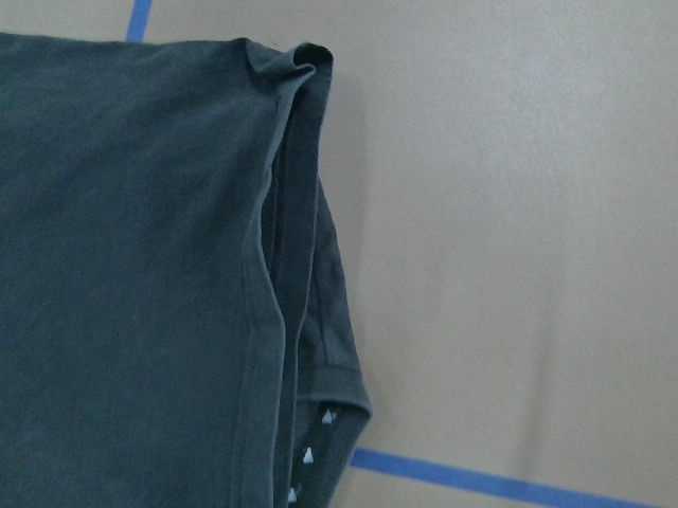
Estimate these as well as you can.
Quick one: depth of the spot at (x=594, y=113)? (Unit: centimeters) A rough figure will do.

around 25cm

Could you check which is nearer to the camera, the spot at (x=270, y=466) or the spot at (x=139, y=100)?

the spot at (x=270, y=466)

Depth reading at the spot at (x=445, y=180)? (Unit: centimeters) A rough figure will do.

around 25cm

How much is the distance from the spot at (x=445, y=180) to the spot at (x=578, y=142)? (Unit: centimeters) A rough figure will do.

around 7cm

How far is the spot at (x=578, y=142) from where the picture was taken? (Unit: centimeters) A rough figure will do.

around 25cm

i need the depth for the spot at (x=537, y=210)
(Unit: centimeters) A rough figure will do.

around 25cm

